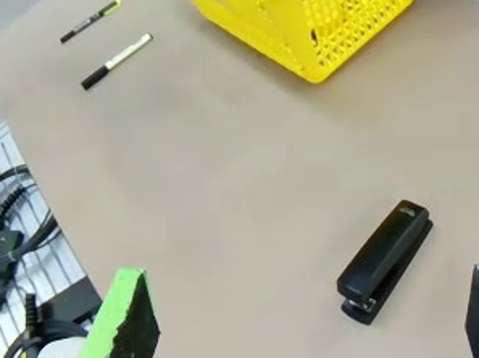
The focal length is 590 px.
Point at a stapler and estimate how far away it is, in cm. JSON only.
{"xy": [384, 262], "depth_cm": 50.3}
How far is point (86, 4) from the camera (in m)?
1.061
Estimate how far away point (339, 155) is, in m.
0.648
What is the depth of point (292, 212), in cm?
61.7
